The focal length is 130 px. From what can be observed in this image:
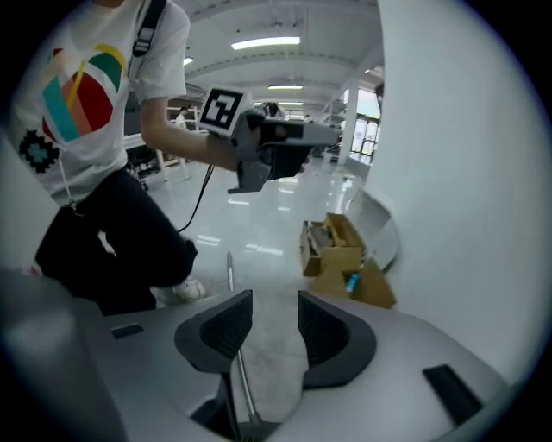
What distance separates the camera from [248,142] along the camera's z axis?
15.7 cm

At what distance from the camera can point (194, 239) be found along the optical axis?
0.775 m

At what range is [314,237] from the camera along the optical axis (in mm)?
583

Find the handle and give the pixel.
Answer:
(230, 269)

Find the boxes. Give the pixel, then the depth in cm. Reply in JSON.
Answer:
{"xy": [336, 259], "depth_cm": 46.7}
